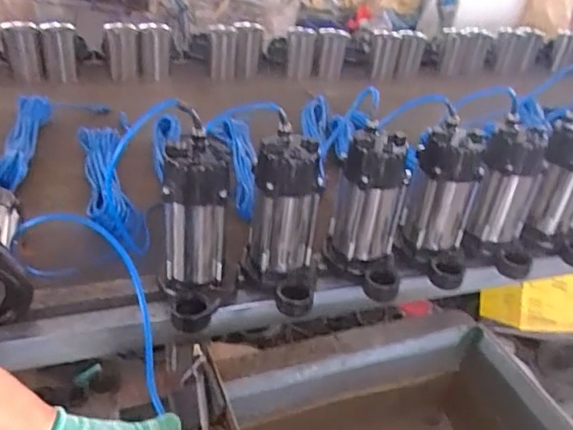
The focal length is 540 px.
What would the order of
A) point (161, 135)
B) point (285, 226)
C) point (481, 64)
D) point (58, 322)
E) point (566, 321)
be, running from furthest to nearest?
point (481, 64) > point (566, 321) > point (161, 135) > point (285, 226) > point (58, 322)

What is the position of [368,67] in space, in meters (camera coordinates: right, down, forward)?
(0.278, -0.500, 1.833)

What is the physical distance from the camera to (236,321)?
83.9cm

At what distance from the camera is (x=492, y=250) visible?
95.9cm

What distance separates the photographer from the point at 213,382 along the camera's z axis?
0.669 metres

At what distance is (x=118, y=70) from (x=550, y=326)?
1.524m

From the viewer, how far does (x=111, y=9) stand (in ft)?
8.447

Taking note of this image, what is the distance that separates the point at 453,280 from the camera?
858 mm

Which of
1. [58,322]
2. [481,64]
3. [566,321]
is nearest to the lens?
[58,322]

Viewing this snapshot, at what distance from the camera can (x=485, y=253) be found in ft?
3.159

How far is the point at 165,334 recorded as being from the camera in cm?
81.7

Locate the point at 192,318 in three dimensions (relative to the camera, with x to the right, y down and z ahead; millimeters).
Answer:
(-127, 141, 733)

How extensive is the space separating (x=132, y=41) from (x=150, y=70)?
0.094m

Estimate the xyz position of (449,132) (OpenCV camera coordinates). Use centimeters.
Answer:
(25.7, -12.9, 85.2)

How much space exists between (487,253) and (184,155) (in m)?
0.571

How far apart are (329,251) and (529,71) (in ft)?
4.838

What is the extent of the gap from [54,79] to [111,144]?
1.597 feet

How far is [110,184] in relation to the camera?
99.2 cm

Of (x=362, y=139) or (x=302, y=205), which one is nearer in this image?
(x=362, y=139)

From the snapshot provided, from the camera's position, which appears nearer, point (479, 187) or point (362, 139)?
point (362, 139)

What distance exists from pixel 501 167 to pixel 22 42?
1.224m

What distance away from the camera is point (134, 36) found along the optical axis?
148.5cm
